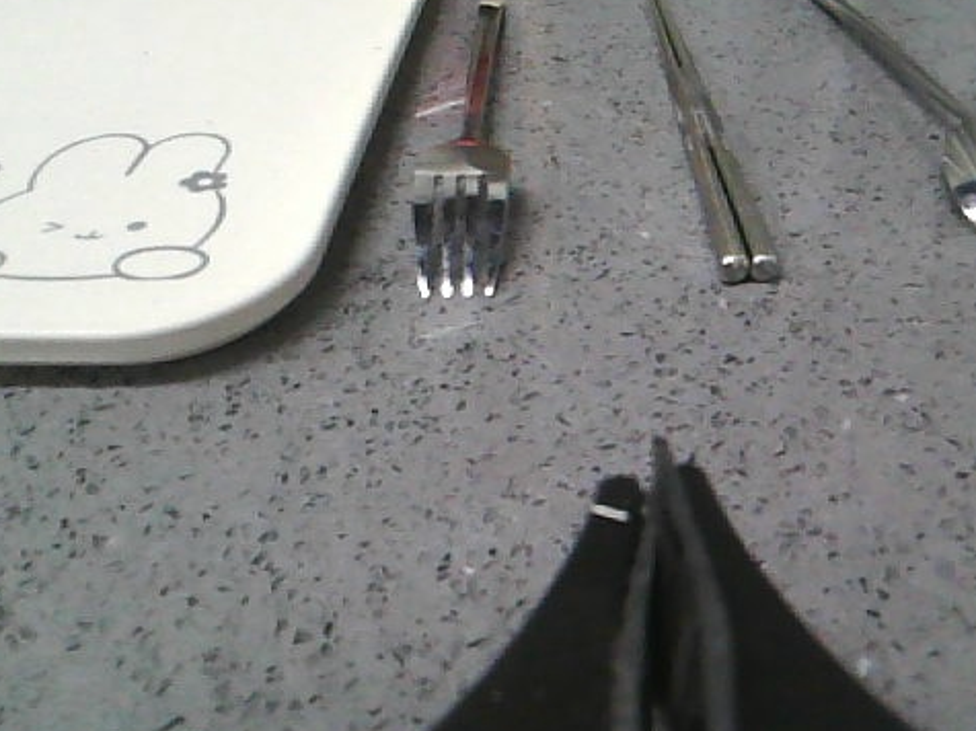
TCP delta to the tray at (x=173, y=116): Left: 140 mm, up: 10 mm, forward: 195 mm
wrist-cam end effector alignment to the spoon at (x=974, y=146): Right: 90 mm, up: 4 mm
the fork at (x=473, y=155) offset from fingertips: Left: 45 mm, up: 10 mm, forward: 149 mm
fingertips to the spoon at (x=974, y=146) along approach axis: 183 mm
